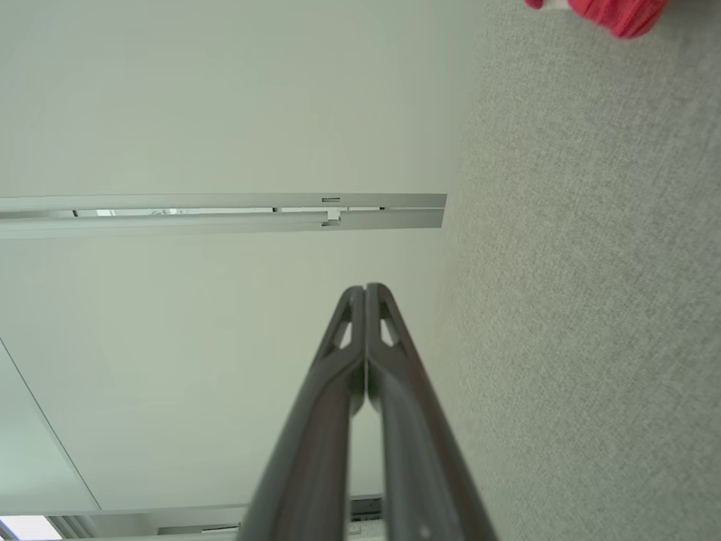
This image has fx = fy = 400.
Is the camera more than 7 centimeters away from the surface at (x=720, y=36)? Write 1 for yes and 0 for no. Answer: 1
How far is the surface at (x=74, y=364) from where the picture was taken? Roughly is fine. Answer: 94 centimeters
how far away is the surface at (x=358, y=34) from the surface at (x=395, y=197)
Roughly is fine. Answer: 29 centimeters
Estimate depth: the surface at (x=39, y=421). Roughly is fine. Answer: 99 centimeters
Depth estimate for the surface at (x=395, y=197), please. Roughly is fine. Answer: 78 centimeters
